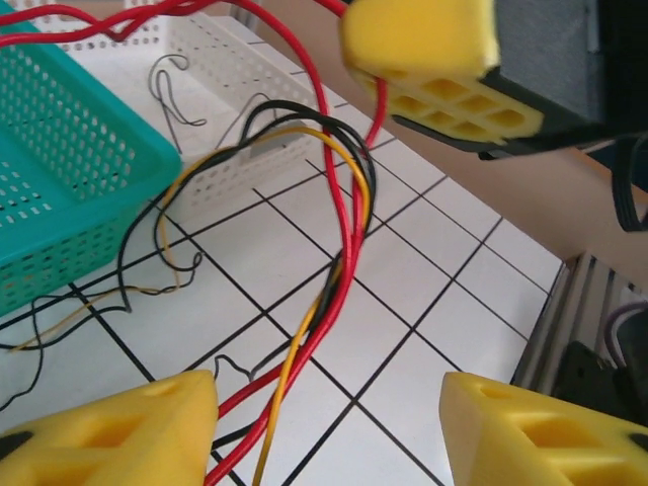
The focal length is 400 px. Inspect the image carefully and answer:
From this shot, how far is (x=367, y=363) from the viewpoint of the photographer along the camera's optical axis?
1.096 feet

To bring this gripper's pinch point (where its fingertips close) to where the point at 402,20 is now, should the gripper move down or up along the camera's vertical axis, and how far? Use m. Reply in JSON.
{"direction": "up", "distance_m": 0.092}

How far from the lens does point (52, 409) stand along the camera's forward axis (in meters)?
0.238

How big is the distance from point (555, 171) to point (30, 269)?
621 millimetres

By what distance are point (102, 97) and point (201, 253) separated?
0.142 m

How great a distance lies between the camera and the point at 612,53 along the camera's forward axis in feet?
0.364

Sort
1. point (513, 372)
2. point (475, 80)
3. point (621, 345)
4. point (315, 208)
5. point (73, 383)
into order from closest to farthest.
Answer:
point (475, 80) < point (73, 383) < point (621, 345) < point (513, 372) < point (315, 208)

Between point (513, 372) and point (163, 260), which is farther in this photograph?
point (513, 372)

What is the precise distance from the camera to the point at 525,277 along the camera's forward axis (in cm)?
49.5

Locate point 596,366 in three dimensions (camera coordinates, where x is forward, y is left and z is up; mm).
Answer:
(412, -285, -125)

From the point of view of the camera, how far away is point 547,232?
2.003 feet

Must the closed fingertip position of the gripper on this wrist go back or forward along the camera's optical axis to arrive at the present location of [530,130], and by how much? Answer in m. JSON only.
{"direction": "forward", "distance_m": 0.025}

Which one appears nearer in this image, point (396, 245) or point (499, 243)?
point (396, 245)

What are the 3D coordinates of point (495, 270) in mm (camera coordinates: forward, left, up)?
(483, -210, -31)

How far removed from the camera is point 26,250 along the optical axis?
0.624ft

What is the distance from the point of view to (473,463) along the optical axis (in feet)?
0.251

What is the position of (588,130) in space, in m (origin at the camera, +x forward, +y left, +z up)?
(0.117, -0.079, 0.034)

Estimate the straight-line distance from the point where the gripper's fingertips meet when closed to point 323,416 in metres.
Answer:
0.218

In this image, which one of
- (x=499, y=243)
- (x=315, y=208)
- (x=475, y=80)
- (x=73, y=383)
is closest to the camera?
(x=475, y=80)

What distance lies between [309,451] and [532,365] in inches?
9.86

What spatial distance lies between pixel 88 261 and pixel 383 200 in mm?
332

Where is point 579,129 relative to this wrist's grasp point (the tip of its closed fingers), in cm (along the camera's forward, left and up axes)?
(2.3, -7.5, 6.8)

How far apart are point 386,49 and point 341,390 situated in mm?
264

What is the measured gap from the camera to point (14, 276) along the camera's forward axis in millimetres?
227

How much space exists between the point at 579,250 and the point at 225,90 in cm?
55.9

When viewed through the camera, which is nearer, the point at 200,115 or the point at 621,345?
the point at 621,345

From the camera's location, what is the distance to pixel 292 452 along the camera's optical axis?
0.268 metres
